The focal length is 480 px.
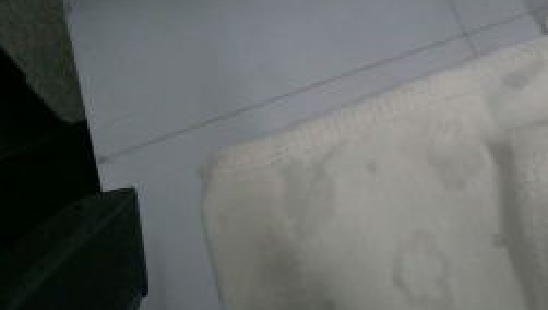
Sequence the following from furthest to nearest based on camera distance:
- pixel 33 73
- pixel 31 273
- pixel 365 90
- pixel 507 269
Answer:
pixel 33 73 → pixel 365 90 → pixel 507 269 → pixel 31 273

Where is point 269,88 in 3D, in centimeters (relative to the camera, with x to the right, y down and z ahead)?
(-0.1, -1.8, 13.3)

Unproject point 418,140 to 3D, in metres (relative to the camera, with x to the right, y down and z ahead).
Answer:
(0.037, -0.004, 0.117)

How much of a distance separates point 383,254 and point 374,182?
18 millimetres

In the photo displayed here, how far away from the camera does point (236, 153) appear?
12.6 centimetres

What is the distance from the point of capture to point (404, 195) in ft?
0.373

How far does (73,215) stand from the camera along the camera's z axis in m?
0.084

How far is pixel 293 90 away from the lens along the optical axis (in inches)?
5.16

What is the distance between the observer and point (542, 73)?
0.116 meters

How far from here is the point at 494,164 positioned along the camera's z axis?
11.2cm

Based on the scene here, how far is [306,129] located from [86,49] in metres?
0.071

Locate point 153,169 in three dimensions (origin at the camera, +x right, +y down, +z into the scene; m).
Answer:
(-0.031, 0.004, 0.130)

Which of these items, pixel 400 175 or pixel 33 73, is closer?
pixel 400 175

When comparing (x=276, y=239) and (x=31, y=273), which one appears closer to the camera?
(x=31, y=273)

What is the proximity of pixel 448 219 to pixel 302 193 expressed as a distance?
3.6cm

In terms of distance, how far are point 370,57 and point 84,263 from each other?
89mm

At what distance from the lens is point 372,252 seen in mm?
111

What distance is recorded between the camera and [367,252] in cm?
11.1

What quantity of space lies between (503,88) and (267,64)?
6.3cm

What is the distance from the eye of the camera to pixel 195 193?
0.126m

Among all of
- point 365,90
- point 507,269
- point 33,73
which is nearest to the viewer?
point 507,269

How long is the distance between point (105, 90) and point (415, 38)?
3.48 inches
